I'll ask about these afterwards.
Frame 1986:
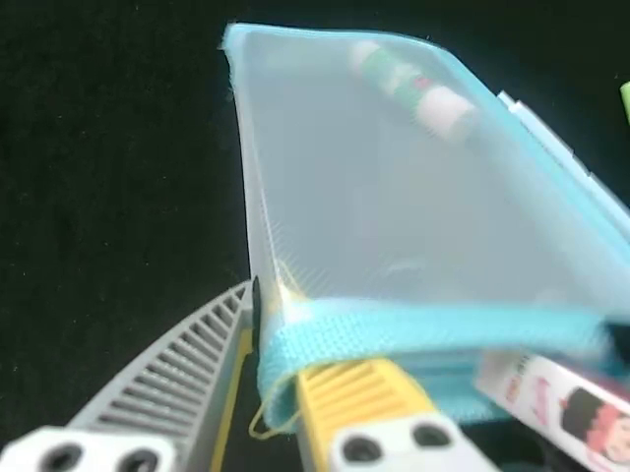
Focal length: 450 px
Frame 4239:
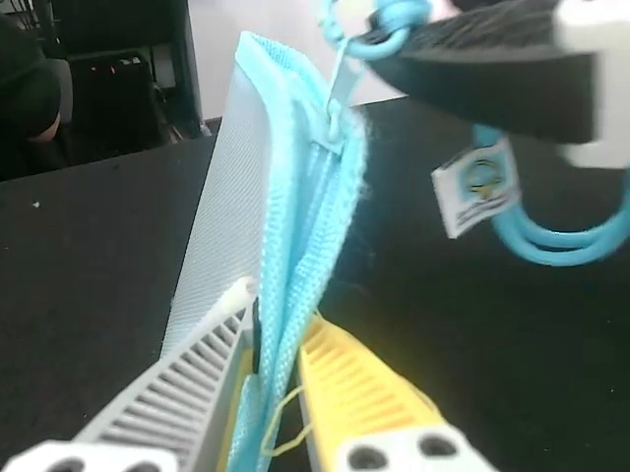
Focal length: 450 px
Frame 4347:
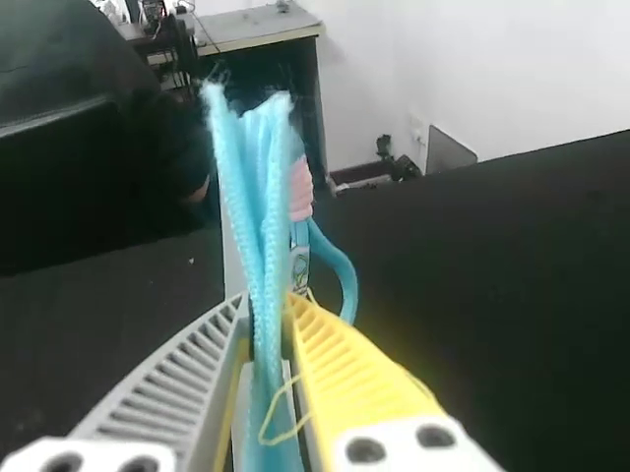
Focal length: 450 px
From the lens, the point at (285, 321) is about 12 cm away.
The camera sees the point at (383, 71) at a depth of 177 cm.
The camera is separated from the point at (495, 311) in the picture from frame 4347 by 38 cm.
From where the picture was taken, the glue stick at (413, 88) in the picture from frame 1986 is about 23 cm away.
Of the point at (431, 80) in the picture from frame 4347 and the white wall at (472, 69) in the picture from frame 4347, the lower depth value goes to the white wall at (472, 69) in the picture from frame 4347.
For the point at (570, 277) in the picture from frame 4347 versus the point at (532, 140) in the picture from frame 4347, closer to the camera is the point at (570, 277) in the picture from frame 4347.
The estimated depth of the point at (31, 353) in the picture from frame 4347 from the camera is 41 cm.
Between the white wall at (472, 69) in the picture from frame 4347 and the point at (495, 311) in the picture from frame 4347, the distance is 105 cm.
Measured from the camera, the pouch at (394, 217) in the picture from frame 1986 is 19 cm away.
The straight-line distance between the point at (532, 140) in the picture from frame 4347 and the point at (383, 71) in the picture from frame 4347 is 83 cm.
